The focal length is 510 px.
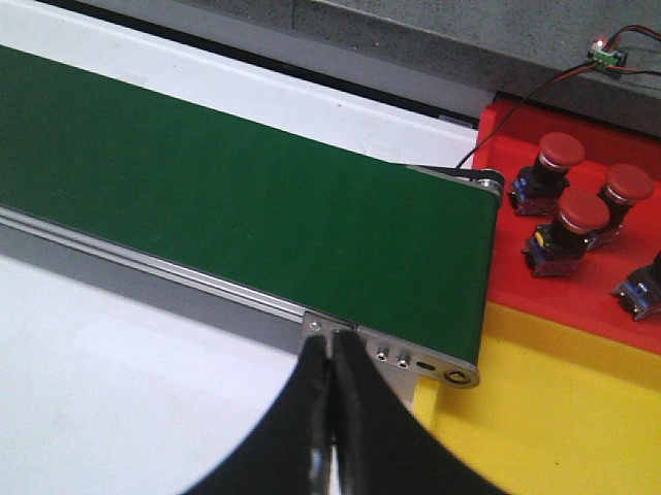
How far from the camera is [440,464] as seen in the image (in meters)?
0.066

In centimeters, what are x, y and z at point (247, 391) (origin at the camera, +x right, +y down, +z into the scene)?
(-5.5, 10.8, 35.3)

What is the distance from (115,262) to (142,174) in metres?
0.068

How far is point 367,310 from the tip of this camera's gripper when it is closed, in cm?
20.7

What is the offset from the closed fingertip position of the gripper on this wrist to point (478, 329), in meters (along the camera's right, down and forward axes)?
(0.093, 0.027, 0.206)

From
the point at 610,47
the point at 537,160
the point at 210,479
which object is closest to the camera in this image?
the point at 210,479

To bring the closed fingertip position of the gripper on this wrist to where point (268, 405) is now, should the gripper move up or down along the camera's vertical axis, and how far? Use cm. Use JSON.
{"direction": "down", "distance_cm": 8.4}

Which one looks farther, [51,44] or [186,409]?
[51,44]

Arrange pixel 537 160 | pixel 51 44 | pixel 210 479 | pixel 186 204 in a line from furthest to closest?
pixel 51 44 → pixel 537 160 → pixel 186 204 → pixel 210 479

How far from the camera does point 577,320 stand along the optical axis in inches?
14.95

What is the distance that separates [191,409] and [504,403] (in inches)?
8.59

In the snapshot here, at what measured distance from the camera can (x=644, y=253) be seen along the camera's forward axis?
0.469 metres

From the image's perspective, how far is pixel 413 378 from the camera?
0.364 m

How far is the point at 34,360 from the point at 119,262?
0.092 metres

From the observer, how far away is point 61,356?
0.353 metres

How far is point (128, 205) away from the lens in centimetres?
35.0

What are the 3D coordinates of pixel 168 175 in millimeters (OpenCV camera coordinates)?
(-115, -44, 371)

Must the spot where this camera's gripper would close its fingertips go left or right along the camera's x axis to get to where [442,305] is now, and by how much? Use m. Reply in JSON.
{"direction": "right", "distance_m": 0.072}

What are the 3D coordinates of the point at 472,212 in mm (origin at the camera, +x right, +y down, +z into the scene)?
(109, -17, 382)

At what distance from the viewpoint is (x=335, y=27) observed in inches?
19.98

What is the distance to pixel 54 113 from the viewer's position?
396 mm

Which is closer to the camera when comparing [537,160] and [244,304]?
[244,304]

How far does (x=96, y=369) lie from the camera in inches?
13.80

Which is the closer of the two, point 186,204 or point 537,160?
point 186,204

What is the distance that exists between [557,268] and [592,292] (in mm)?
40

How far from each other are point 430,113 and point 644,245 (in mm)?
247

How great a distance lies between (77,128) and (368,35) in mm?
281
